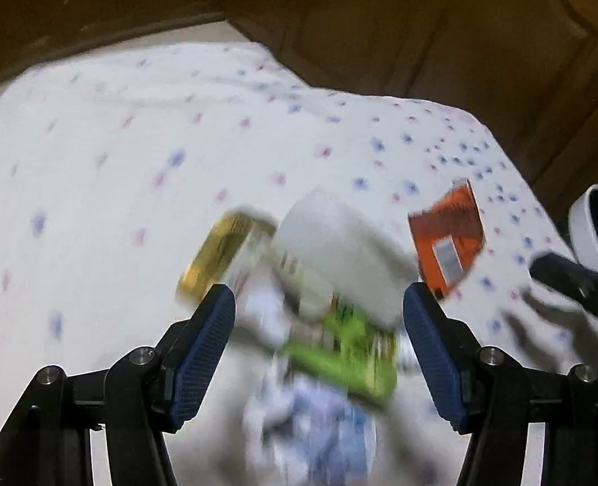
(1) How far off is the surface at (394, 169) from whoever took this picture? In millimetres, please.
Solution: I'd estimate 272mm.
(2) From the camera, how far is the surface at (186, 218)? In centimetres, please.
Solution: The surface at (186, 218) sits about 21.5cm away.
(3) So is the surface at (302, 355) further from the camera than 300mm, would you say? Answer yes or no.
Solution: No
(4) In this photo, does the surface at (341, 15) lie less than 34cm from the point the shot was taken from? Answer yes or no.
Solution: No
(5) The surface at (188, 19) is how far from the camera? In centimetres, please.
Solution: The camera is 118.9cm from the surface at (188, 19).
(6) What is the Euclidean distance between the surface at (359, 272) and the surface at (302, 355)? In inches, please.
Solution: 2.0in or so.
